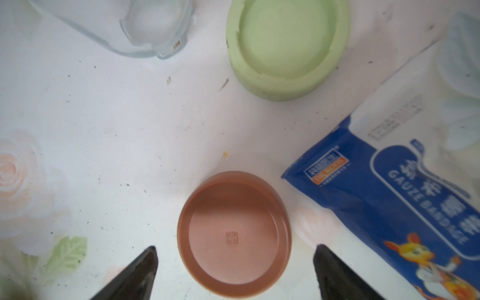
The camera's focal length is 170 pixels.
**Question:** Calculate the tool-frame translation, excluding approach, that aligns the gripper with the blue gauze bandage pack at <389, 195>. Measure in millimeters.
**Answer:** 85 right, 29 up

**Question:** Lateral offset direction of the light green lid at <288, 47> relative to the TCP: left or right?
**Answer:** right

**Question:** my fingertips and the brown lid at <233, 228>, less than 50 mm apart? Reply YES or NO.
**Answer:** YES

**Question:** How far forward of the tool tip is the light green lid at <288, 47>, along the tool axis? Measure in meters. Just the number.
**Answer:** 0.082

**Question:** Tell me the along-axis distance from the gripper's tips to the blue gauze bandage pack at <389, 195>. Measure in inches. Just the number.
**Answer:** 0.5

